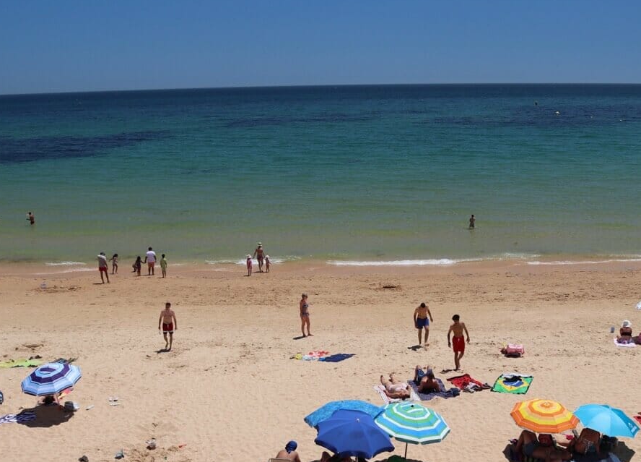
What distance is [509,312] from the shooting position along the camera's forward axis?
59.1ft

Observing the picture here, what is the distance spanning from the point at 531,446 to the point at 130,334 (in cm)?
1061

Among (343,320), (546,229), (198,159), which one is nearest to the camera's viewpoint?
(343,320)

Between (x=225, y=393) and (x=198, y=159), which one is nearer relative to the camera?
(x=225, y=393)

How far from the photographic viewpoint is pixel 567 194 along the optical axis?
36.8 meters

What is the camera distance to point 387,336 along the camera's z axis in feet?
53.2

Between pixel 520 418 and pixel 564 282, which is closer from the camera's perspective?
pixel 520 418

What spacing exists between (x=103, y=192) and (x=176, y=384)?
3014 cm

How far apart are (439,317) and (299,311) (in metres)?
3.73

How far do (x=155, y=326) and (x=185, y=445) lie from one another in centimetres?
722

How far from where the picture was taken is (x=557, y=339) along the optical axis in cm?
1530

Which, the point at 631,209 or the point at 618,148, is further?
the point at 618,148

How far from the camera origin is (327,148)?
5941cm

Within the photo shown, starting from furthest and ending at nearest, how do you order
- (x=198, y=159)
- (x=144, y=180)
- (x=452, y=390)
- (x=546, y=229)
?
(x=198, y=159) > (x=144, y=180) > (x=546, y=229) > (x=452, y=390)

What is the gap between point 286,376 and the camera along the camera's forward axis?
1352 cm

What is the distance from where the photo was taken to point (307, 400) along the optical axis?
1227 cm

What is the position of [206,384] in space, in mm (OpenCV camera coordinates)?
(-2239, 3013, 13317)

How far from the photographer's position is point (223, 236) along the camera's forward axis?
30242mm

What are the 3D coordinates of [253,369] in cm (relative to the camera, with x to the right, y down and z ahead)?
(-140, 287, 1404)

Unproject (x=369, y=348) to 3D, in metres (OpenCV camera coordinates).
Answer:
(1.11, 2.68, 15.17)

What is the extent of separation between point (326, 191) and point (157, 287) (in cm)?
1871

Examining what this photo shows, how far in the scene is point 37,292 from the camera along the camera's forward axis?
22368 mm

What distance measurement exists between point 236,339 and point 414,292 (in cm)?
673
